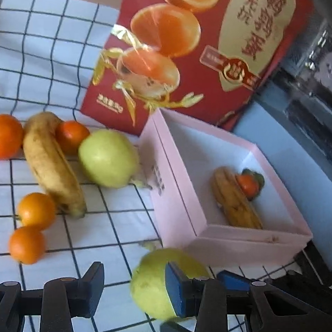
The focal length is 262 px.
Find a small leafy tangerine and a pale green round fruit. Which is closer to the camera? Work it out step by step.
Small leafy tangerine: pixel (249, 185), depth ≈ 36.7 cm
Pale green round fruit: pixel (107, 157), depth ≈ 25.4 cm
Compare the depths: 25.4 < 36.7
Closer to the camera: pale green round fruit
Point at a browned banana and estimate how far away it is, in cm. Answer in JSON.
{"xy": [235, 201], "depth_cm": 32.2}
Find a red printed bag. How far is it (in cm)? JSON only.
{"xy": [202, 44], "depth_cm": 28.4}
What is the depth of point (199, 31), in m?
0.271
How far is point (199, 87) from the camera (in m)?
0.329
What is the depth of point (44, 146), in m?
0.236
